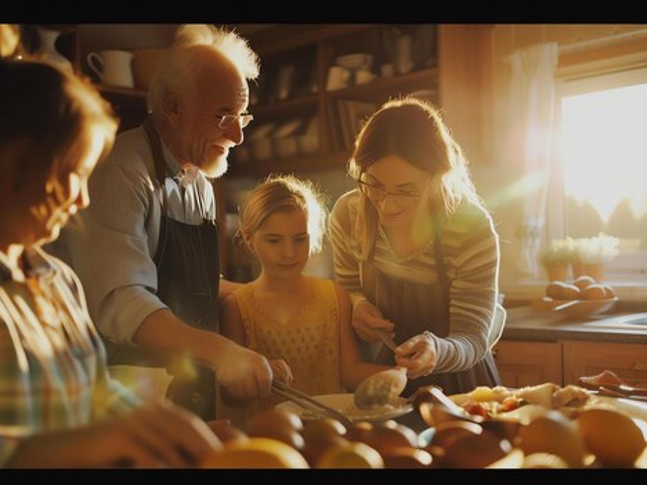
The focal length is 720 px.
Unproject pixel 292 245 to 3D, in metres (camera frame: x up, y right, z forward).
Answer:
(0.00, -0.04, 0.83)

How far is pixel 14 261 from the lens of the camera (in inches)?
18.0

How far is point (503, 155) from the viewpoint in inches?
75.0

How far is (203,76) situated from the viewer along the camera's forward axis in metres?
0.71

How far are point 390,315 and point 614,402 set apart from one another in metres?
0.28

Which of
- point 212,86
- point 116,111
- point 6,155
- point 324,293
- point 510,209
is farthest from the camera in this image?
point 510,209

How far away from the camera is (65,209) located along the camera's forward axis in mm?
474

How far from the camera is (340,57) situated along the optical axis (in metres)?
1.98

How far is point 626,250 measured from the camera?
6.17ft

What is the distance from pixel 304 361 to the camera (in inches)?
35.4

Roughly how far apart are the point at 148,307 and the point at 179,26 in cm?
27

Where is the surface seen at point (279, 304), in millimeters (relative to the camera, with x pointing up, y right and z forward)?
(-77, -54, 889)

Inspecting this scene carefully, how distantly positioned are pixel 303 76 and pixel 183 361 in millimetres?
1387

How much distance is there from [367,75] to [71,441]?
1.65 m

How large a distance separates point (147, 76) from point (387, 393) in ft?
1.32

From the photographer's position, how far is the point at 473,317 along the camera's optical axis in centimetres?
92

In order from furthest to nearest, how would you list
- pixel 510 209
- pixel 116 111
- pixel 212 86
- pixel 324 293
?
1. pixel 510 209
2. pixel 324 293
3. pixel 212 86
4. pixel 116 111

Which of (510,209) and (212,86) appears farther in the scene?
(510,209)

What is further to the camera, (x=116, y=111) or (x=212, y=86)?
(x=212, y=86)

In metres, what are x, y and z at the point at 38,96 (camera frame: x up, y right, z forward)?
(0.09, -0.18, 0.46)

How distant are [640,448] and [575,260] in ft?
4.24

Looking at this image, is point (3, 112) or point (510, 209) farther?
point (510, 209)

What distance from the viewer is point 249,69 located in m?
0.74
